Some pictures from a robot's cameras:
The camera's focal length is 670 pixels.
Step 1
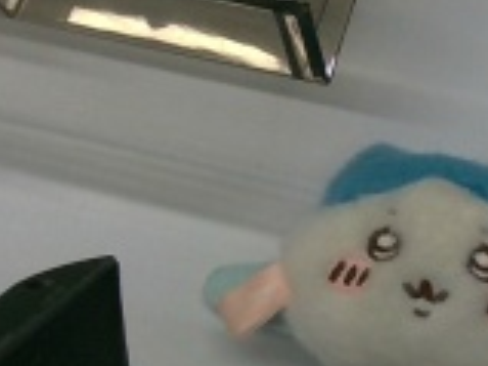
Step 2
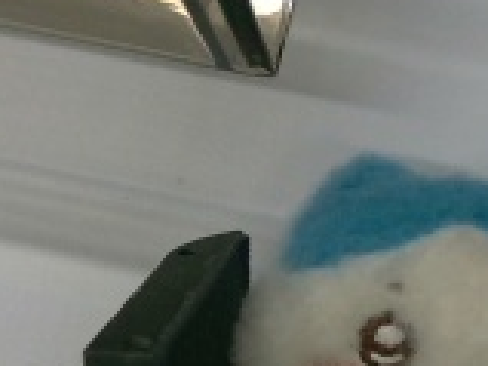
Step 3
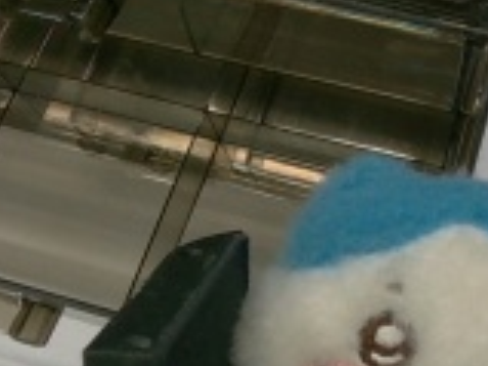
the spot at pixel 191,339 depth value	70 mm.
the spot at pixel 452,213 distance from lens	70 mm.
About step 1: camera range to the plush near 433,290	124 mm.
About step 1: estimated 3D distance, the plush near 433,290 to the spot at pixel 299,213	56 mm.
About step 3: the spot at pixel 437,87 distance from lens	159 mm.
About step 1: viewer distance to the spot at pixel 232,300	151 mm.
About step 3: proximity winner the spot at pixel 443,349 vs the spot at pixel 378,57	The spot at pixel 443,349.
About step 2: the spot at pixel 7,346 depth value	125 mm.
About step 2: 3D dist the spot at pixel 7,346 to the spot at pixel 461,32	102 mm.
